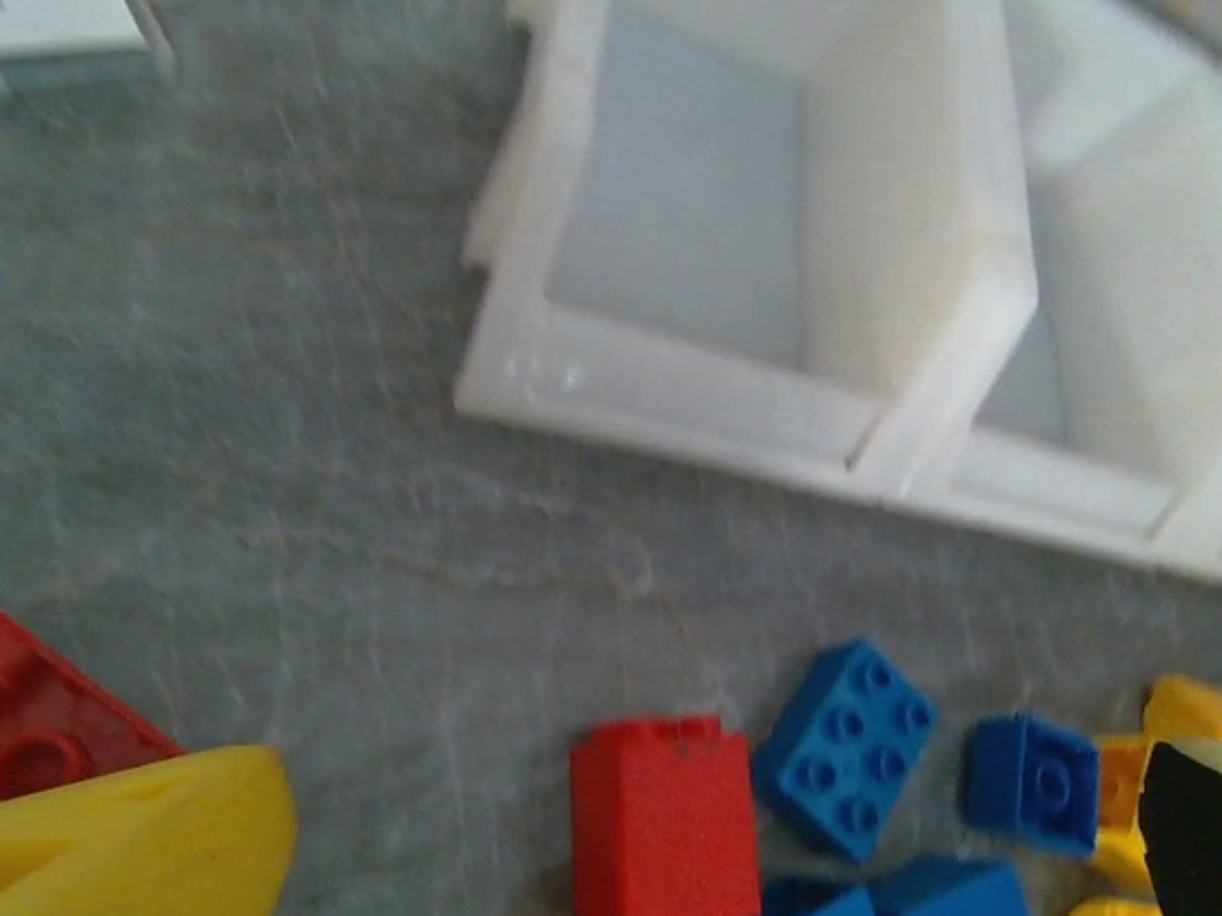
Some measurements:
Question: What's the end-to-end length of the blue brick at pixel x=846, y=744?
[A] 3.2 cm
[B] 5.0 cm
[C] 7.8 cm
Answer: B

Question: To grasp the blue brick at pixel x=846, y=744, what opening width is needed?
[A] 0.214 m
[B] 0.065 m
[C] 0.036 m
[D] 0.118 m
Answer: C

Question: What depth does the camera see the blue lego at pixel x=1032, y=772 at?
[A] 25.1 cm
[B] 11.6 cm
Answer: A

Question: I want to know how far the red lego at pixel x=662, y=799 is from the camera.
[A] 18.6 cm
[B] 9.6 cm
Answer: A

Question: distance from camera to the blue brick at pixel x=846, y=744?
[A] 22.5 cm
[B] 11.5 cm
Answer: A

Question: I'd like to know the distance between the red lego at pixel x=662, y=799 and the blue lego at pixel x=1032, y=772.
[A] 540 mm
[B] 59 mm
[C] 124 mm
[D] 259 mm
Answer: C

